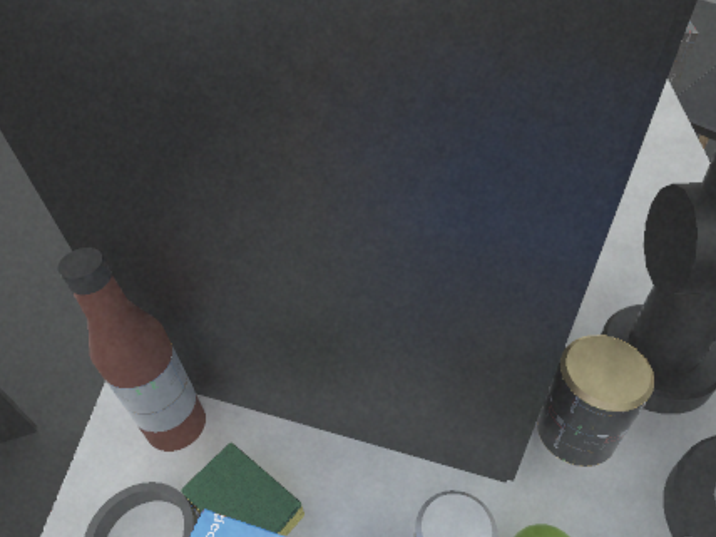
What is the depth value of the bottle at [134, 355]?

Looks like 0.452 m.

What's the range from the camera to the spot at [639, 360]?

Somewhere near 0.470 m.

In this picture, how far from the camera is the spot at [122, 390]?

0.473 m, roughly.

For this image, determine the depth of the spot at [311, 51].

Roughly 0.273 m.

Looking at this photo, would you say the spot at [621, 372] is nearer to the camera than the spot at [623, 325]?

Yes.

the depth at the spot at [79, 511]?

Its depth is about 0.518 m.

the depth at the spot at [577, 521]?

About 0.489 m.

Give the 3D distance separating the bottle at [134, 355] and the spot at [577, 521].

Best guess: 0.397 m.

